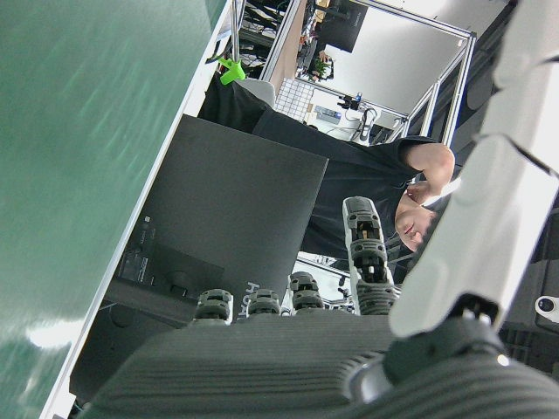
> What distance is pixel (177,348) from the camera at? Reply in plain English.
Relative to the camera, pixel (177,348) sits at a depth of 0.098 m.
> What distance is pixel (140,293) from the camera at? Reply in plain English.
Relative to the camera, pixel (140,293) sits at a depth of 0.566 m.
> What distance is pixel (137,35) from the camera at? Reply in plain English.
Relative to the camera, pixel (137,35) sits at a depth of 0.197 m.
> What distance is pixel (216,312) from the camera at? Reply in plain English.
Relative to the camera, pixel (216,312) sits at a depth of 0.194 m.
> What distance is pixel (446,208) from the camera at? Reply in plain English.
Relative to the camera, pixel (446,208) sits at a depth of 0.088 m.
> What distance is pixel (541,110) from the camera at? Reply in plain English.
Relative to the camera, pixel (541,110) sits at a depth of 0.086 m.
